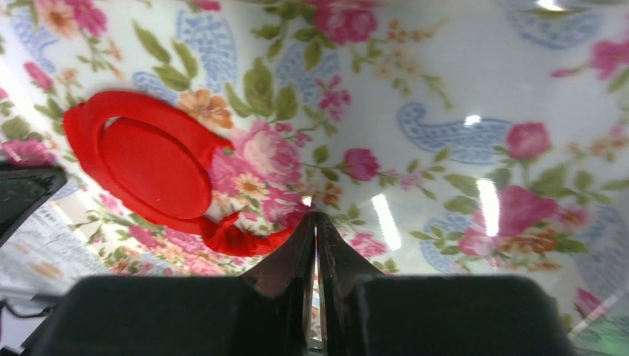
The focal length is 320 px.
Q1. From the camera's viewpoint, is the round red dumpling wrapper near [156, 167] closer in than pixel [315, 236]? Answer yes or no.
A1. no

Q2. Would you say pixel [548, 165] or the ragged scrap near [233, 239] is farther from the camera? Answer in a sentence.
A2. The ragged scrap near [233, 239] is more distant.

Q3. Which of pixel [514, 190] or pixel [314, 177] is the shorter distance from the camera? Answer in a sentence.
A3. Pixel [514, 190] is in front.

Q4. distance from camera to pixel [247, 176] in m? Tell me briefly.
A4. Looks like 0.148 metres.

